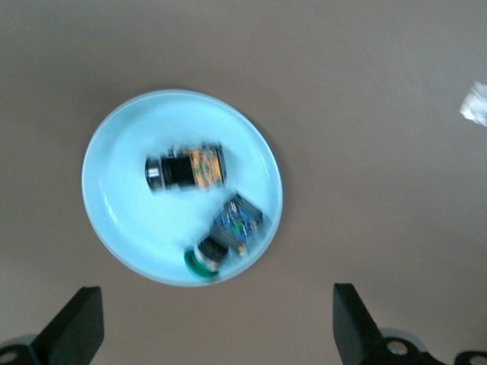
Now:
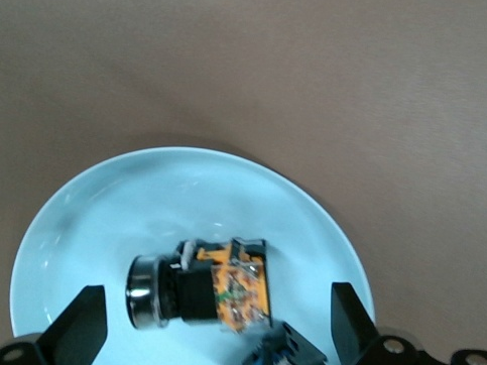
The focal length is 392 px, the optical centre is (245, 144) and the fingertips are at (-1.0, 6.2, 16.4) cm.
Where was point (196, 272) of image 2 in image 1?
[181, 159]
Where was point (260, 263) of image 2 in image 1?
[216, 152]
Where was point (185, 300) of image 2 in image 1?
[177, 174]
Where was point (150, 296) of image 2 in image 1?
[159, 175]
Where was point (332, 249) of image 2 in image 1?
[259, 148]
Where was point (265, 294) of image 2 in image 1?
[219, 169]
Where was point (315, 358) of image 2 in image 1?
[253, 207]
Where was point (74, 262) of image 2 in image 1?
[116, 161]
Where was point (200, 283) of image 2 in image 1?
[184, 165]
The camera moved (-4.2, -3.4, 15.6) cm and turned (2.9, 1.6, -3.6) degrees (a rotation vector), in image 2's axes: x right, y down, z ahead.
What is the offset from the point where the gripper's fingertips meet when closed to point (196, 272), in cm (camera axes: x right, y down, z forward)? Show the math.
In image 1: (181, 159)
Lens distortion: small
Corrected for the turn = (181, 159) rotated by (-2.9, -1.6, 3.6) degrees = (168, 175)
Disparity in y = 175 - 272 = -97 px
Pixels from centre = 175 - 144 = 31 px
Depth = (focal length * move down - pixels from centre * move ahead) / disparity = (392 * (-3.4) - 31 * 15.6) / (-97) = (-1332.8 - 483.6) / (-97) = -1816.4 / (-97) = 18.7 cm
Right of the camera = (x - centre x) * depth / focal length = (196 - 245) * 18.7 / 392 = -2.3 cm
Down from the camera = (y - centre y) * depth / focal length = (272 - 144) * 18.7 / 392 = 6.1 cm
Offset = (right, down, depth) - fingertips = (-2.3, 6.1, 18.7) - (-1.0, 6.2, 16.4) = (-1.3, -0.1, 2.3) cm
Between the fingers? no
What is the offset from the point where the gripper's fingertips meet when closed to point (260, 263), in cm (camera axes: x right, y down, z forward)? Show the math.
In image 1: (216, 152)
Lens distortion: small
Corrected for the turn = (216, 152) rotated by (-2.9, -1.6, 3.6) degrees = (204, 170)
Disparity in y = 170 - 263 = -93 px
Pixels from centre = 170 - 144 = 26 px
Depth = (focal length * move down - pixels from centre * move ahead) / disparity = (392 * (-3.4) - 26 * 15.6) / (-93) = (-1332.8 - 405.6) / (-93) = -1738.4 / (-93) = 18.7 cm
Right of the camera = (x - centre x) * depth / focal length = (260 - 245) * 18.7 / 392 = 0.7 cm
Down from the camera = (y - centre y) * depth / focal length = (263 - 144) * 18.7 / 392 = 5.7 cm
Offset = (right, down, depth) - fingertips = (0.7, 5.7, 18.7) - (-1.0, 6.2, 16.4) = (1.7, -0.5, 2.3) cm
Between the fingers? no
